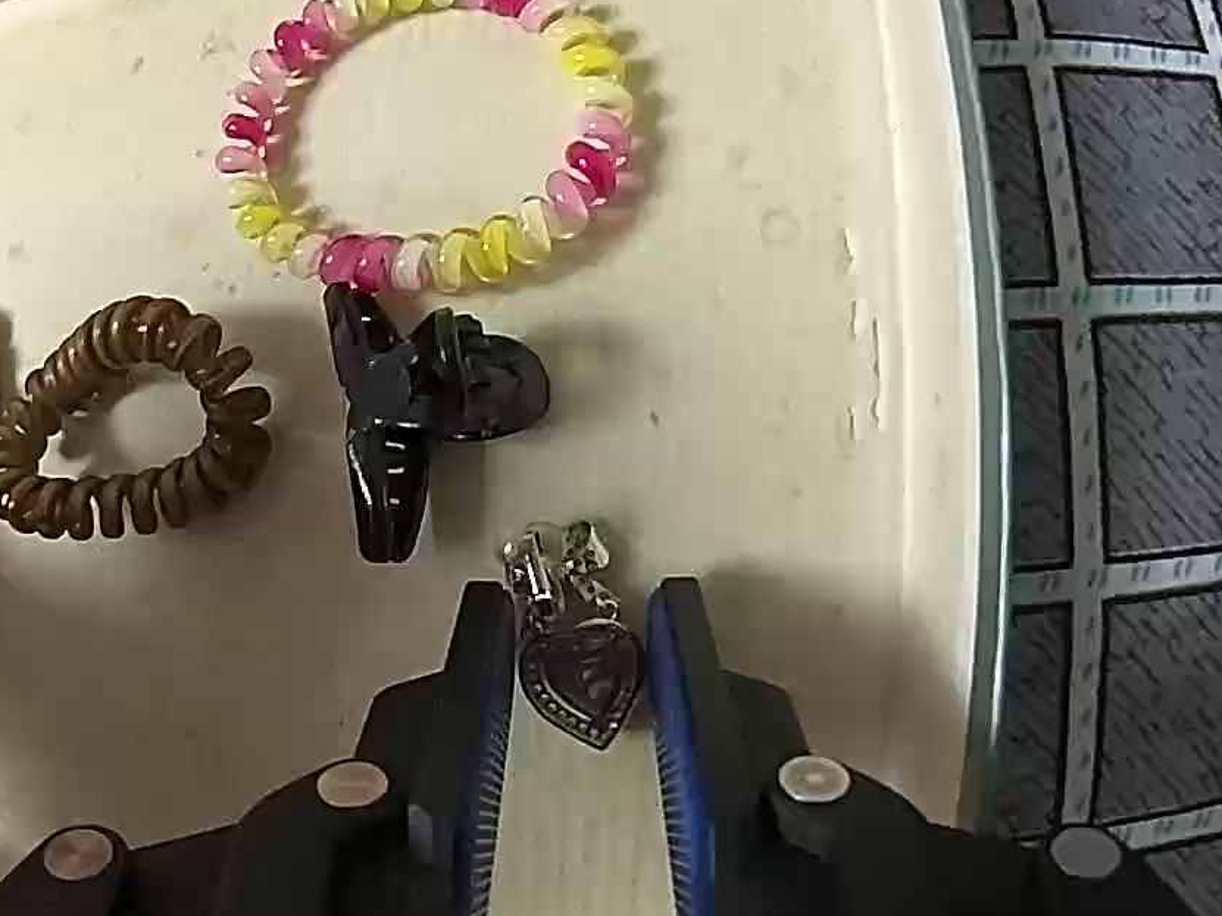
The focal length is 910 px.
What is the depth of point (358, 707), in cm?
13.6
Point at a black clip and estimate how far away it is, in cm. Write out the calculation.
Location: (430, 385)
Edges: (347, 425), (548, 398)
Span in the image = sqrt((548 - 347)^2 + (425 - 398)^2) = 203 px
Actual span: about 3.0 cm
Depth = focal length * actual span / span in the image = 910 * 3.0 / 203 = 13.4 cm
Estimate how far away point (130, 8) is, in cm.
16.8
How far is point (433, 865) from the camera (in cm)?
6.8
